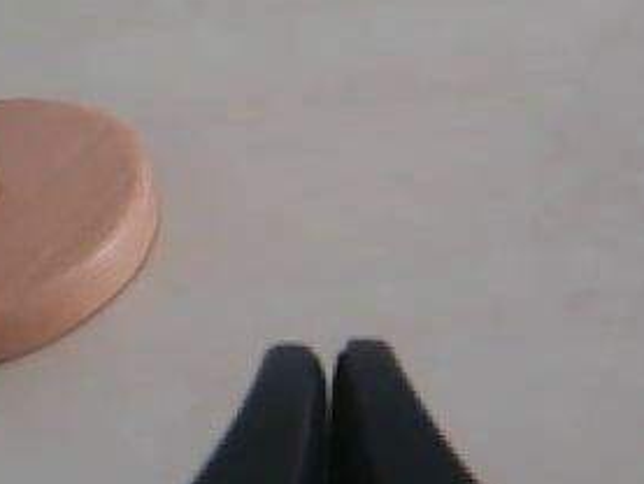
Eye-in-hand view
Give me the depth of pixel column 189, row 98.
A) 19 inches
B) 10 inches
A
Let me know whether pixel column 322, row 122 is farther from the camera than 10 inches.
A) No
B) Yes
B
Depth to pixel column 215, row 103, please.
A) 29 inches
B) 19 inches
B
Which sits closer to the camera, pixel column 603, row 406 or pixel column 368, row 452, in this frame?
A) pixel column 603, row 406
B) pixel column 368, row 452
B
